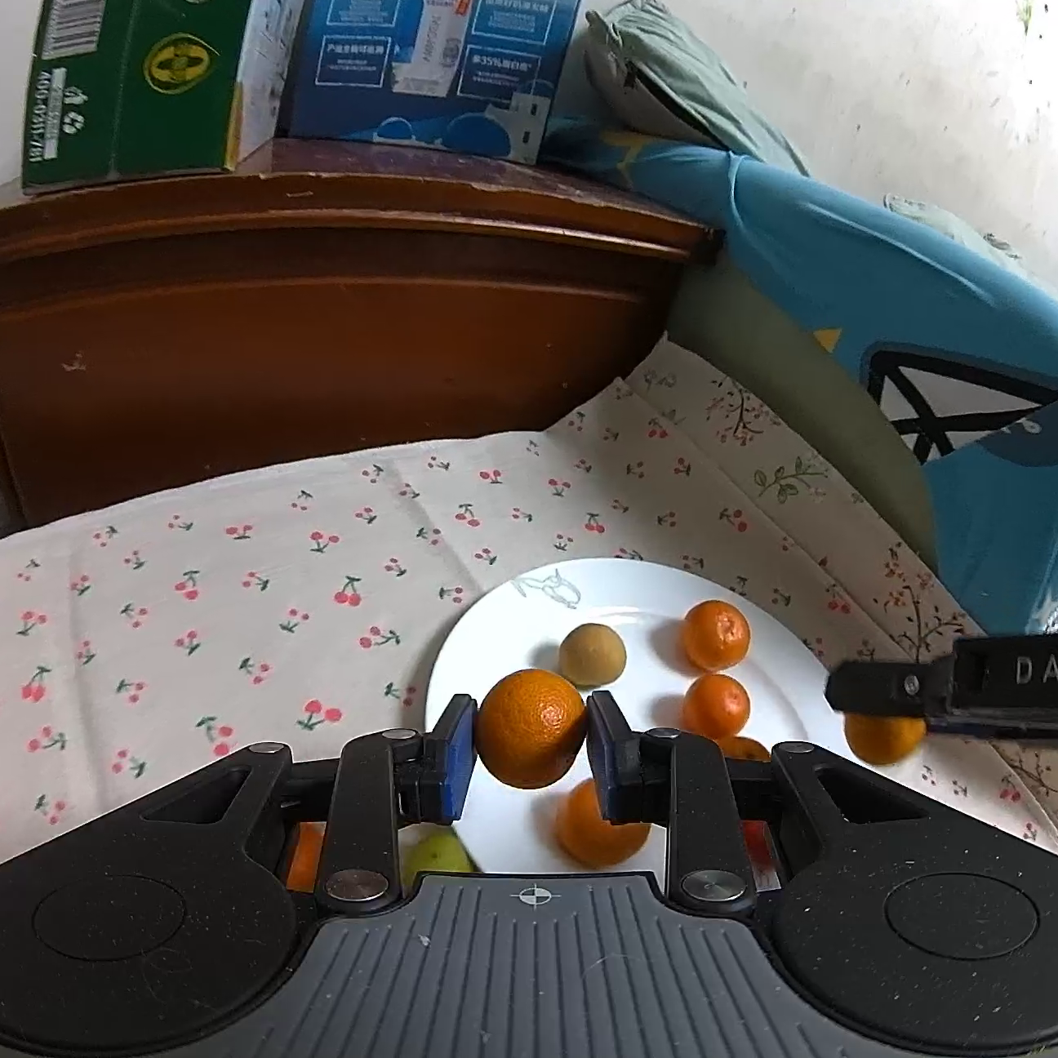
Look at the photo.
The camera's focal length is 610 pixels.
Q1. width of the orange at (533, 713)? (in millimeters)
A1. about 26mm

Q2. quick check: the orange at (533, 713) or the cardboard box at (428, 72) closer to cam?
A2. the orange

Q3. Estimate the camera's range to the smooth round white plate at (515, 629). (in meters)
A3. about 0.272m

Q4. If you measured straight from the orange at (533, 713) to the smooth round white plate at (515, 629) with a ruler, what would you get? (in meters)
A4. about 0.133m

